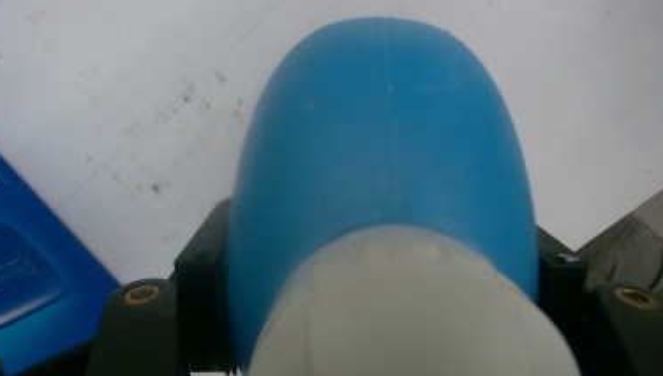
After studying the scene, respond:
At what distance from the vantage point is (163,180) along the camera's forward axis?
30.4cm

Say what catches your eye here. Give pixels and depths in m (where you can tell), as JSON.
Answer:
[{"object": "bottle", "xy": [388, 150]}, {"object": "box", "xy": [9, 267], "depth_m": 0.242}]

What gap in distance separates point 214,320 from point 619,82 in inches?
13.58

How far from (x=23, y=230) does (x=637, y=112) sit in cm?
47.1

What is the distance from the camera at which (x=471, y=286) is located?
0.062m

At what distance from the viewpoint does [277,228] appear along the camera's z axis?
0.081m

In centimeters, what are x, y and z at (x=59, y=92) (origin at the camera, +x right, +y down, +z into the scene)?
(-21.3, -7.4, 29.2)

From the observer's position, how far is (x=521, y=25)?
0.290 m

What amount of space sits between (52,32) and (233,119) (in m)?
0.151

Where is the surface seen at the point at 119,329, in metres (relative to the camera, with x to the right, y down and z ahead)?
(-0.039, 0.026, 0.068)

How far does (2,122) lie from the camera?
295 millimetres

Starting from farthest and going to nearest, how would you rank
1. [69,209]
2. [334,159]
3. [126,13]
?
[69,209] → [126,13] → [334,159]

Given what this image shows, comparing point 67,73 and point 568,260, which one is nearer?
point 568,260

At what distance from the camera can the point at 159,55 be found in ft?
0.947

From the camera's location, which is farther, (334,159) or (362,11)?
(362,11)

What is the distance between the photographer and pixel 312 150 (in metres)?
0.084

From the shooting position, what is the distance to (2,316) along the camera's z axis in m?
0.218

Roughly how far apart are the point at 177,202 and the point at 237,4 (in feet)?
0.523
